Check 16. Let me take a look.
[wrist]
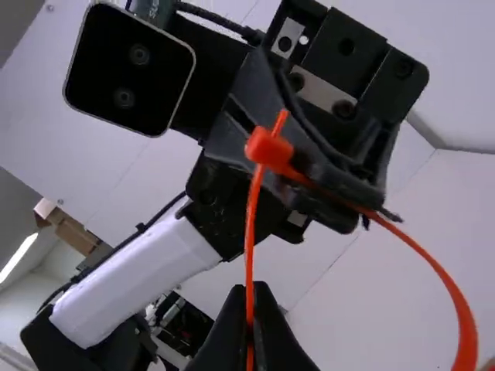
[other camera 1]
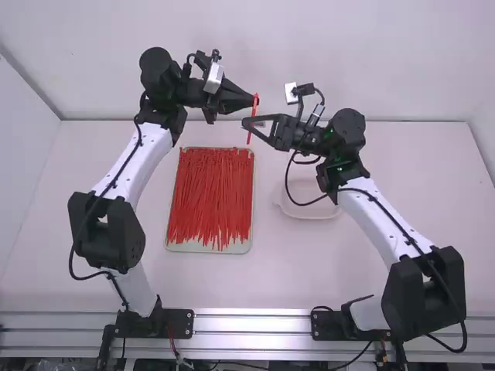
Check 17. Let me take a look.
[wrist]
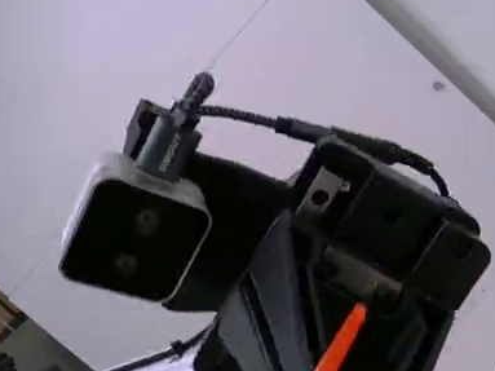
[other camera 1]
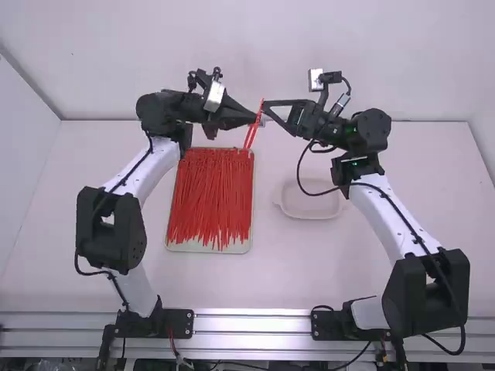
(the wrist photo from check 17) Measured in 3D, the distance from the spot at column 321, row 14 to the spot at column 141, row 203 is 73.0 cm.
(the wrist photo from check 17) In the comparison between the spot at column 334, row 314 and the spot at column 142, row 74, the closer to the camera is the spot at column 334, row 314.
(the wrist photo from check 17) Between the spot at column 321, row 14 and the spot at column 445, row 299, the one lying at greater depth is the spot at column 321, row 14.
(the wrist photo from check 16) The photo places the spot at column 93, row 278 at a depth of 27.3 cm.
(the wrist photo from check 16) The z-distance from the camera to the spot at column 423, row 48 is 56.2 cm.
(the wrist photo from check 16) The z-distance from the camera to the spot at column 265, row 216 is 15.6 cm.
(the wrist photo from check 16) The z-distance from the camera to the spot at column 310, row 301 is 82.1 cm.
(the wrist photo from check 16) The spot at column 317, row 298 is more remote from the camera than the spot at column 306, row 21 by 68.2 cm.
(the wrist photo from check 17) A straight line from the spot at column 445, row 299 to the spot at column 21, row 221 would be 80.9 cm long.
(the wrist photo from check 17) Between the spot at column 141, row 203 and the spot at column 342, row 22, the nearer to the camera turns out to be the spot at column 141, row 203.
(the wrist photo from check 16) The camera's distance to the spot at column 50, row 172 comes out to 78.1 cm.
